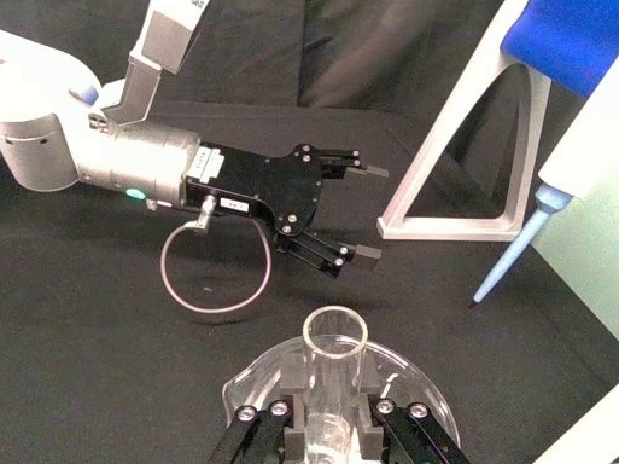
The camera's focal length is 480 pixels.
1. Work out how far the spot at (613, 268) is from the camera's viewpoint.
Roughly 77 cm.
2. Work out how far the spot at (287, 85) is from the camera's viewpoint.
Roughly 74 cm.
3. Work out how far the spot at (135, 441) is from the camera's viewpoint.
Roughly 30 cm.
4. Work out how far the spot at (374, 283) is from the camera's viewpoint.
Roughly 45 cm.
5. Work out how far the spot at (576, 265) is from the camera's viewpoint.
Roughly 84 cm.
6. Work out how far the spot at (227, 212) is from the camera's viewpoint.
Roughly 35 cm.
